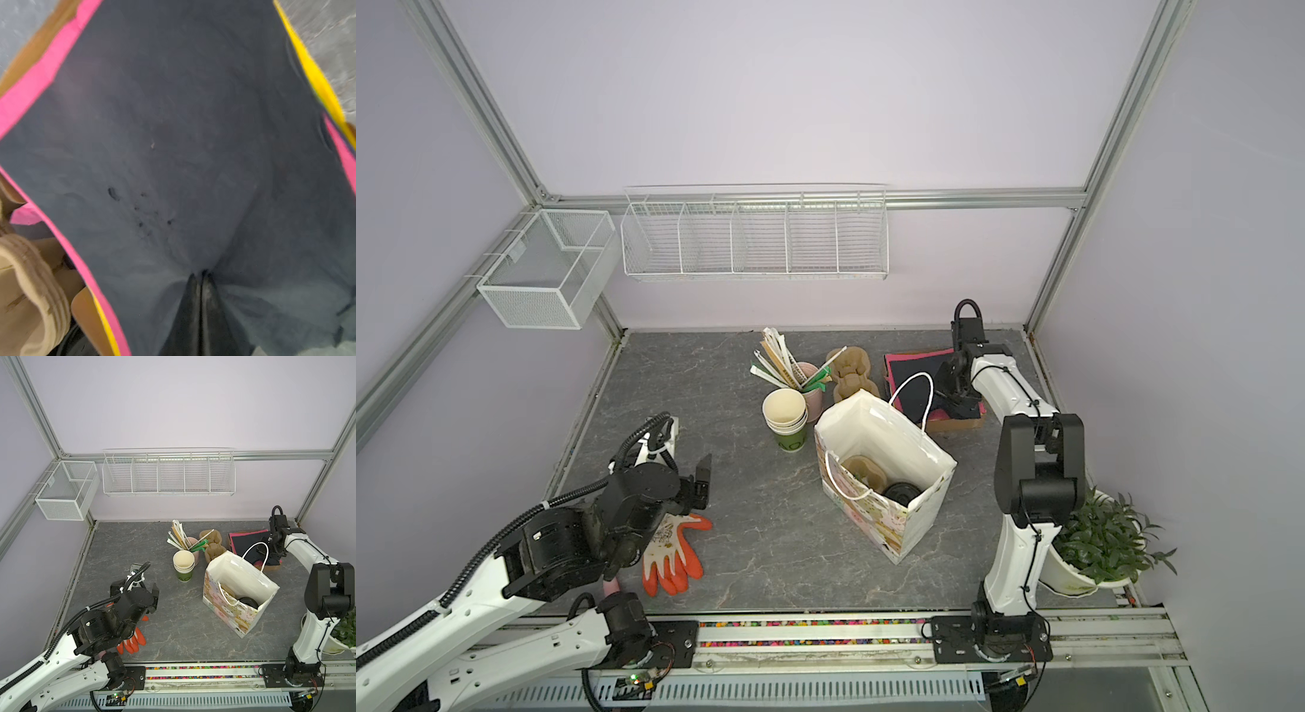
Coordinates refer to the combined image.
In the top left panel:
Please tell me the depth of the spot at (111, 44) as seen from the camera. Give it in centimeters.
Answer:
11.5 cm.
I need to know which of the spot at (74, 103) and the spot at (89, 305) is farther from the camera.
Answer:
The spot at (89, 305).
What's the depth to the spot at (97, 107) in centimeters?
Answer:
12.2 cm.
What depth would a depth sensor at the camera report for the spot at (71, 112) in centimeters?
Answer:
12.6 cm.
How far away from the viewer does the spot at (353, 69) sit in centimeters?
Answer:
12.1 cm.
